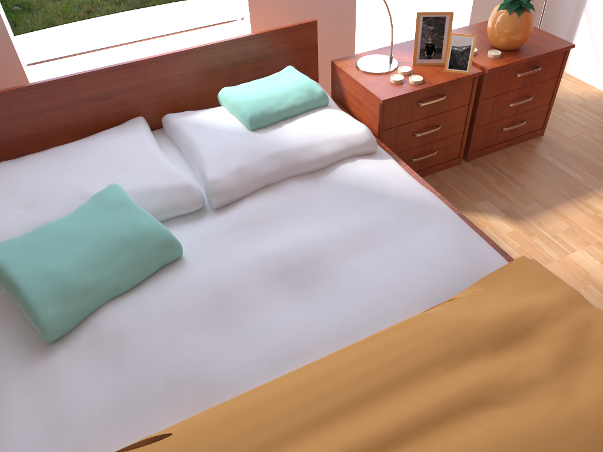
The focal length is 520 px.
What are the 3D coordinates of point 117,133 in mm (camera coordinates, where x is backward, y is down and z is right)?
(-1806, -321, -636)

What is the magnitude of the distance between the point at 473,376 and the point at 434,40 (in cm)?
133

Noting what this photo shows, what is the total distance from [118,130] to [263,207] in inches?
25.1

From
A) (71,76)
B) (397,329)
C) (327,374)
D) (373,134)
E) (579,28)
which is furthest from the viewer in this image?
(579,28)

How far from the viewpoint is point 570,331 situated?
117cm

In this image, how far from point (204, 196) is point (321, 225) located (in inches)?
15.7

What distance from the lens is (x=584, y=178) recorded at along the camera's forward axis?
6.99ft

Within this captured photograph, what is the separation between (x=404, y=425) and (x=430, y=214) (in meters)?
0.68

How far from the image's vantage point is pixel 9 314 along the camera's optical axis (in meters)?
1.31

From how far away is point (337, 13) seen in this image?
234 centimetres

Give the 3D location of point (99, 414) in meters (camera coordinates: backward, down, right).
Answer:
(-1.11, 0.40, -0.43)

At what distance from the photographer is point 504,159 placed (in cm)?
225

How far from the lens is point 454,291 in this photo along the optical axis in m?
1.32

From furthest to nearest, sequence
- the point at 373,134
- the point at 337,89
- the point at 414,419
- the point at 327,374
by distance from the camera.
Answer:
1. the point at 337,89
2. the point at 373,134
3. the point at 327,374
4. the point at 414,419

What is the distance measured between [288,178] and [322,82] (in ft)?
3.31

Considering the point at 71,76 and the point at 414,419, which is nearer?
the point at 414,419

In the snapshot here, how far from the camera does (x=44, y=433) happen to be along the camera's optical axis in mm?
1077

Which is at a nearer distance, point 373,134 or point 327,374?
point 327,374

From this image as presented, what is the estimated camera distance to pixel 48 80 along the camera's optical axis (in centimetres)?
174

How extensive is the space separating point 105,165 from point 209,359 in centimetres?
80

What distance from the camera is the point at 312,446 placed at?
1005 millimetres

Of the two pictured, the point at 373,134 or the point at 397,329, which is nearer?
the point at 397,329

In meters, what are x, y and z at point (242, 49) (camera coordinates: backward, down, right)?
(-1.97, -0.67, -0.22)
